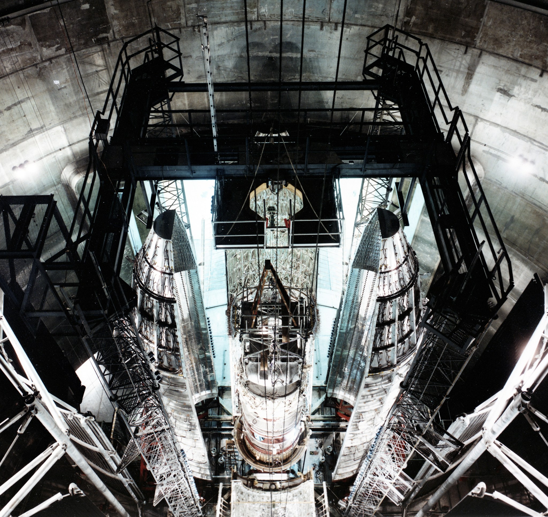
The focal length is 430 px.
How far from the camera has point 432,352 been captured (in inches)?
483

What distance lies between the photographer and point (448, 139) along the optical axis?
13.1m

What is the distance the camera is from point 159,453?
1420cm

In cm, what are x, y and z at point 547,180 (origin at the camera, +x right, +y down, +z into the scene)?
(991, -281, 1574)

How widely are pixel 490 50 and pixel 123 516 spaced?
2060 cm

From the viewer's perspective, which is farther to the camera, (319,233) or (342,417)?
(342,417)

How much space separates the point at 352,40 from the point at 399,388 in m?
12.9

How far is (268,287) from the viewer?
1303 cm

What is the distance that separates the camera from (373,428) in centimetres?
1593

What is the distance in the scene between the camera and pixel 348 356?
16.5 metres

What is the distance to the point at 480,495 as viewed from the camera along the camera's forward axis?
12.1 m

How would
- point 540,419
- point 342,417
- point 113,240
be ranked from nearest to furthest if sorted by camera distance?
point 113,240
point 540,419
point 342,417

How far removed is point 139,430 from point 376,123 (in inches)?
482

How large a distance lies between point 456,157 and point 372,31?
6369mm

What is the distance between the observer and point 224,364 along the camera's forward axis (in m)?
20.7

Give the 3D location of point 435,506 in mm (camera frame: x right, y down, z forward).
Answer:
(6202, 9515, 16672)

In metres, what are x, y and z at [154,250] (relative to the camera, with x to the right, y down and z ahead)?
(-3.51, -0.23, 12.80)

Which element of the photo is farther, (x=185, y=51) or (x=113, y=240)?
(x=185, y=51)

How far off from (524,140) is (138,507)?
65.7ft

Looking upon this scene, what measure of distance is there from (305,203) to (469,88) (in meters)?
7.55

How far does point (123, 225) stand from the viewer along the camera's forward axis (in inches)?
509

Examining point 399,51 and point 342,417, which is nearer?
point 399,51

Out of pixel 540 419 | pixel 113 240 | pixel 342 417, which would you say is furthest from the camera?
pixel 342 417
